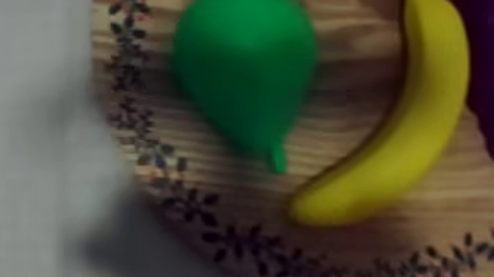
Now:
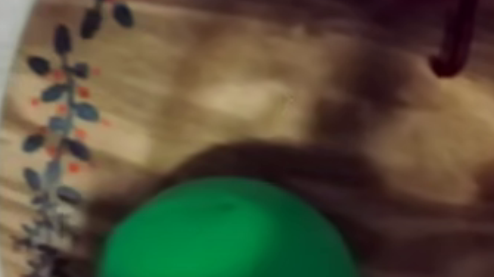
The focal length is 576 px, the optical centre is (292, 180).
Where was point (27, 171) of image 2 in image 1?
[112, 24]
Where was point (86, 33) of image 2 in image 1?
out of view
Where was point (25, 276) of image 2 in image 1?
[112, 86]
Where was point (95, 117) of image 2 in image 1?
out of view
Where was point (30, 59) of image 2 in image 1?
out of view
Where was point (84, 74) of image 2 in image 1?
out of view
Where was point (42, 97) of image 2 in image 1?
out of view
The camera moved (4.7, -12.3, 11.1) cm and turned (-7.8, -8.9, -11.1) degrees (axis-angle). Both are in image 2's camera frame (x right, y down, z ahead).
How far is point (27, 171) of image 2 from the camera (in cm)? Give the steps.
In image 1: (112, 24)
Lens distortion: too large to triangulate
Depth by eye ≈ 15.2 cm
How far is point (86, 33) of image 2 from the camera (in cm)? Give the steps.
In image 1: out of view, so can't triangulate
Depth by eye ≈ 14.7 cm
